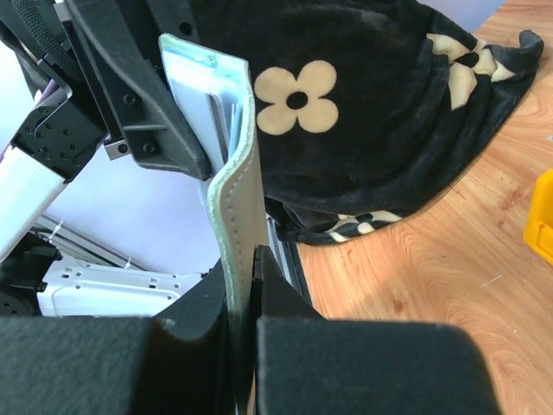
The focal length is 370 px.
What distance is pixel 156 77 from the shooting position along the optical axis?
18.0 centimetres

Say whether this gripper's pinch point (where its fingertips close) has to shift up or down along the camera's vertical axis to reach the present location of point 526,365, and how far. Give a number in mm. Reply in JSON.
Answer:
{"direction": "down", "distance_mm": 111}

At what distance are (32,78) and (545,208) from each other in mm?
633

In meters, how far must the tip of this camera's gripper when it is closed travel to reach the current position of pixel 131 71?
0.110

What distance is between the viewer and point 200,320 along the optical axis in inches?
2.95

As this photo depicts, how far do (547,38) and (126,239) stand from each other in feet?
2.584

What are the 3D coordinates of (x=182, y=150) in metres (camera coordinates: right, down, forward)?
(-0.044, -0.027, 0.174)

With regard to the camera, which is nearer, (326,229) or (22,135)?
(22,135)

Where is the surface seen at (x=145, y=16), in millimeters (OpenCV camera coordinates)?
(-72, -105, 201)

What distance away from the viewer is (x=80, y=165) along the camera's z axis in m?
0.315

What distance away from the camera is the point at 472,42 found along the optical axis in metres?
0.466

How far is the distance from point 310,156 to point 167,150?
294 millimetres

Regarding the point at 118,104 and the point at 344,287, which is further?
the point at 344,287

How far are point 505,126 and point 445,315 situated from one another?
9.74 inches

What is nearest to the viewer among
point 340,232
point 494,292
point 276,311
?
point 276,311

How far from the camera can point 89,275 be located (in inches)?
17.60

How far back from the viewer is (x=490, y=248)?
1.277ft

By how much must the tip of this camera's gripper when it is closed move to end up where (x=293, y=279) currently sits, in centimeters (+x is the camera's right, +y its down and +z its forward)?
(3.7, 10.1, 47.0)

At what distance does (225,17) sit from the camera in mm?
397

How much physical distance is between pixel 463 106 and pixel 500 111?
1.94 inches

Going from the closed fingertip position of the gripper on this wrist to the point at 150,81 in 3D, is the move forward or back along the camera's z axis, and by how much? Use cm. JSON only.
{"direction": "forward", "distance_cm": 3.0}

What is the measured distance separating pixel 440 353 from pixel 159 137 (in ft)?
0.659

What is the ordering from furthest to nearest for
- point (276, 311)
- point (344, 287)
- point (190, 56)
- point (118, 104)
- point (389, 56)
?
point (344, 287), point (389, 56), point (118, 104), point (190, 56), point (276, 311)

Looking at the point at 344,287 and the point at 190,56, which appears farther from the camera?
the point at 344,287

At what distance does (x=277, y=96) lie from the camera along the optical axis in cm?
43.8

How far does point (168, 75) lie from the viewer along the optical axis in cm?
17.1

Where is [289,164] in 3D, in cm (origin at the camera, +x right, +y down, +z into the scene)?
(1.6, -5.7, 49.6)
